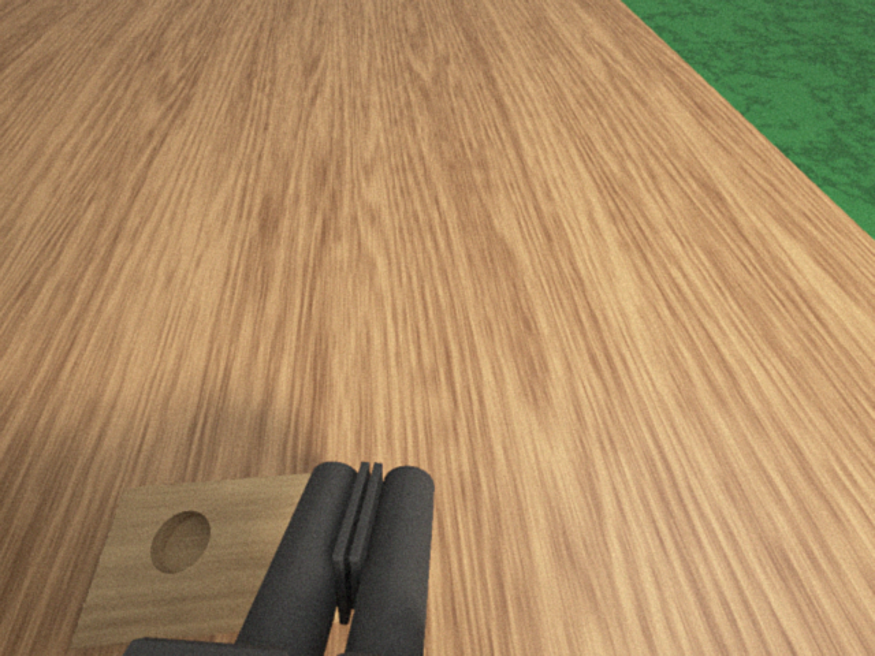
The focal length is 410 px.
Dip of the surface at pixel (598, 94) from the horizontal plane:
0 degrees
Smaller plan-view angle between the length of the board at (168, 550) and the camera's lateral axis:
5 degrees
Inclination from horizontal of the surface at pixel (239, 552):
0 degrees
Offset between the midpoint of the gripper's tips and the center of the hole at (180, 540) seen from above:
6 cm
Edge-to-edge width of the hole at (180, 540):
2 cm
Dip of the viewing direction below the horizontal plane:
55 degrees
